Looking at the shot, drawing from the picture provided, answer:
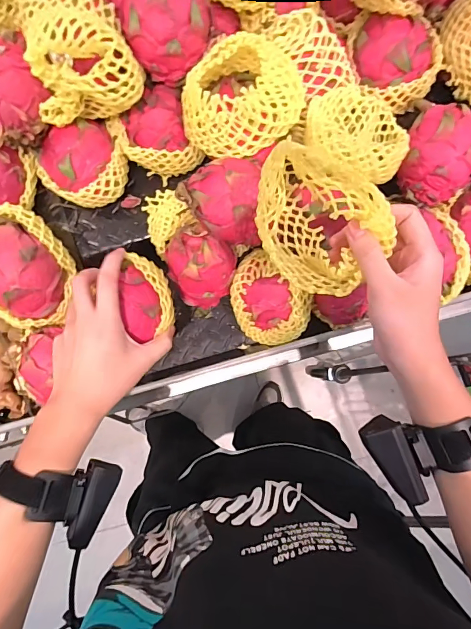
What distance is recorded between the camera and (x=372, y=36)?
42.9 centimetres

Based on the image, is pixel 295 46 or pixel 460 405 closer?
pixel 460 405

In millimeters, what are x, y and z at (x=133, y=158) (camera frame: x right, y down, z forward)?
(-116, -177, 447)

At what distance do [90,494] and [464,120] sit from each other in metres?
0.521

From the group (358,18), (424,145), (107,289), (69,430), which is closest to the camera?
(69,430)

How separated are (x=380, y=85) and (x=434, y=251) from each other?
249 millimetres

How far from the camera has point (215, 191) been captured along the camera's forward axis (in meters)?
0.393

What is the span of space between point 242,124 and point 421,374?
283 mm

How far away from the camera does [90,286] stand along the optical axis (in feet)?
1.259

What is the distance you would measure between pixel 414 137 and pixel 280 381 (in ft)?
3.446

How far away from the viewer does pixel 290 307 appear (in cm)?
44.9

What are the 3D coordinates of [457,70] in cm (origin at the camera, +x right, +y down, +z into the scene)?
(25.1, -27.5, 44.3)

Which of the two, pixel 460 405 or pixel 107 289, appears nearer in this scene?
pixel 460 405

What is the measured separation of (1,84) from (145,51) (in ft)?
0.464

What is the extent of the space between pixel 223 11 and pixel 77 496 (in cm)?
52.0

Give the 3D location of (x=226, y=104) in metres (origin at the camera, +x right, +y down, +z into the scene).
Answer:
(-0.009, -0.203, 0.381)

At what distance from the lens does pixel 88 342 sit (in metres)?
0.362

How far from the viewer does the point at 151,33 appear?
0.373 meters

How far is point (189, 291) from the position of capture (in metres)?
0.465

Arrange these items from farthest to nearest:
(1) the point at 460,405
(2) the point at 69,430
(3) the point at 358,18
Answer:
(3) the point at 358,18
(2) the point at 69,430
(1) the point at 460,405

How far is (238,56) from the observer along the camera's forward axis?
41.6 centimetres

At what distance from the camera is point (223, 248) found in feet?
1.474

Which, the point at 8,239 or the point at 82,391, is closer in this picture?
the point at 82,391
